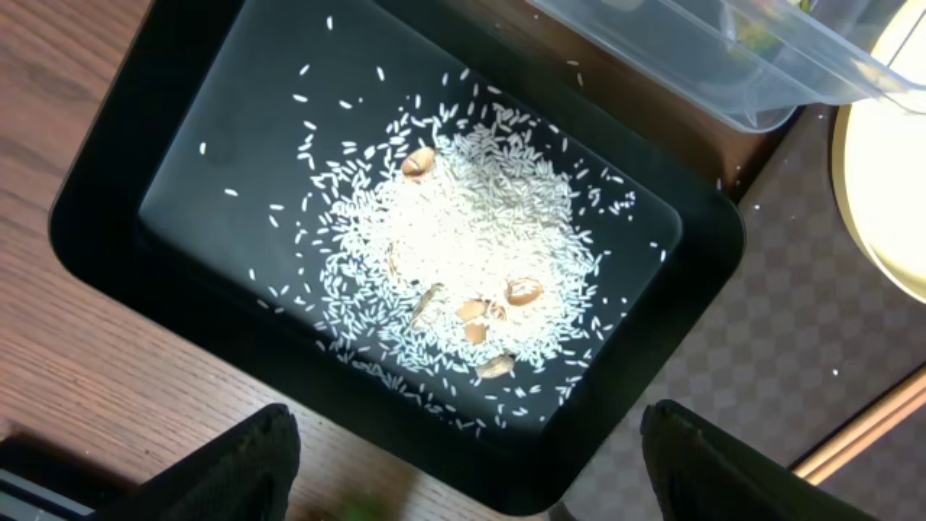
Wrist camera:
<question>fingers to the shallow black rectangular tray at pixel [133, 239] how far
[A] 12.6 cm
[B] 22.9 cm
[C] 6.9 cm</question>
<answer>B</answer>
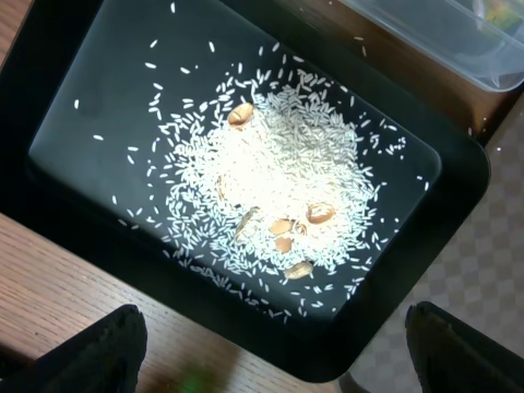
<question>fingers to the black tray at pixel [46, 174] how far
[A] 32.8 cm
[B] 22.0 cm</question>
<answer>B</answer>
